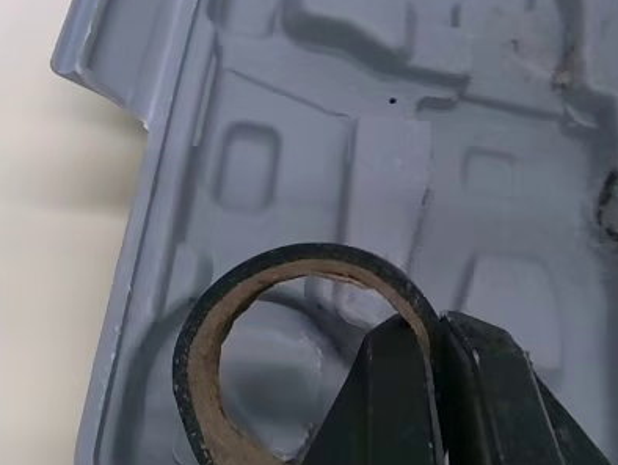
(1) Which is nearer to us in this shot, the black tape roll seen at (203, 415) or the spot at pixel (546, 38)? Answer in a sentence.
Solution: Between the black tape roll seen at (203, 415) and the spot at pixel (546, 38), the lens is nearest to the black tape roll seen at (203, 415).
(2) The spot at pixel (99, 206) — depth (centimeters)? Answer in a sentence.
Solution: Seen from the camera, the spot at pixel (99, 206) lies at a depth of 15.1 centimeters.
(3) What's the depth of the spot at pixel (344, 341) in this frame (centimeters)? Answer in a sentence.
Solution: The camera is separated from the spot at pixel (344, 341) by 12.9 centimeters.
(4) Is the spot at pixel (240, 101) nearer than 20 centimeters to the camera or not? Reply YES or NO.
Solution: YES
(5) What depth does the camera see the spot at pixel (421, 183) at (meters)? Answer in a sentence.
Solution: Relative to the camera, the spot at pixel (421, 183) sits at a depth of 0.142 meters.
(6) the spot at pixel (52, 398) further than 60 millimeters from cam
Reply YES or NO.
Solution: YES
